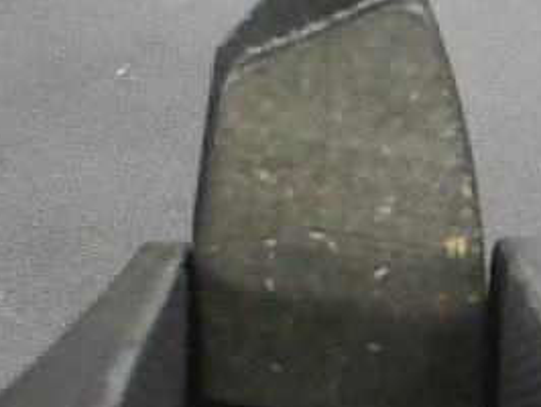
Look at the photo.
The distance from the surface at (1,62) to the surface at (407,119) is 0.465 m.
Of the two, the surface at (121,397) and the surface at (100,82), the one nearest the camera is the surface at (121,397).
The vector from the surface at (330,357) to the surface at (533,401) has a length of 0.025 m.
